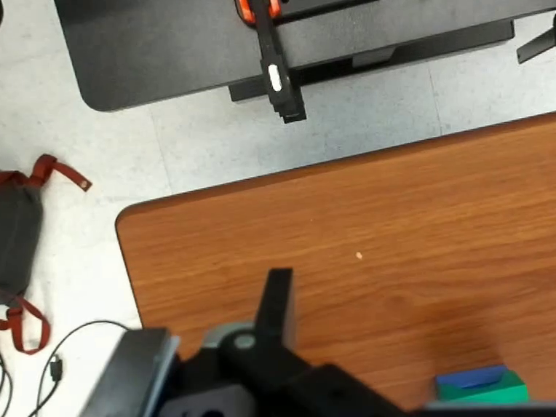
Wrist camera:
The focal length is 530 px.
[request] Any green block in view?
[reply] yes
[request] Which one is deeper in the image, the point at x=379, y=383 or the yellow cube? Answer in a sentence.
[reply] I don't see a yellow cube.
